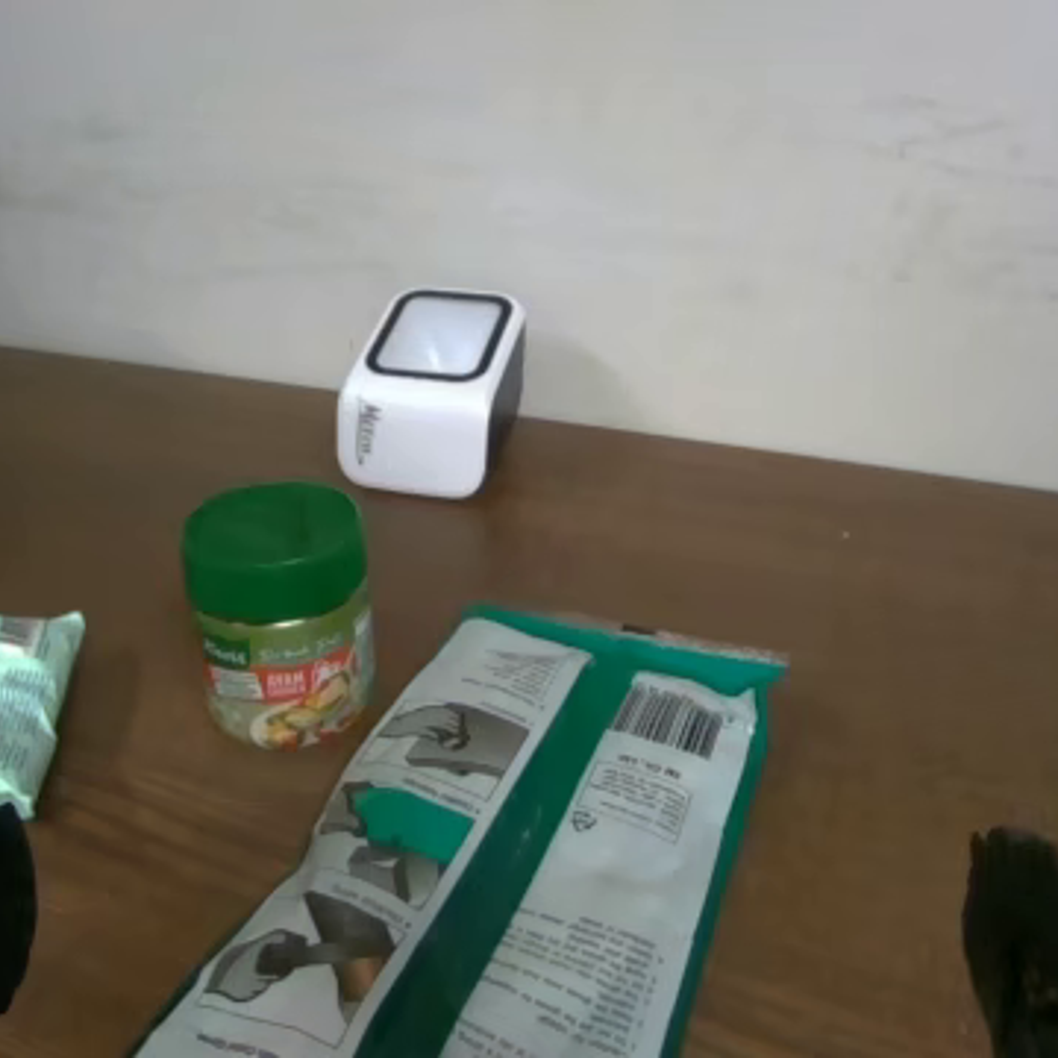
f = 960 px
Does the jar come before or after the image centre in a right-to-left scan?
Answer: after
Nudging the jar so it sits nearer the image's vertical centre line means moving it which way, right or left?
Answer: right
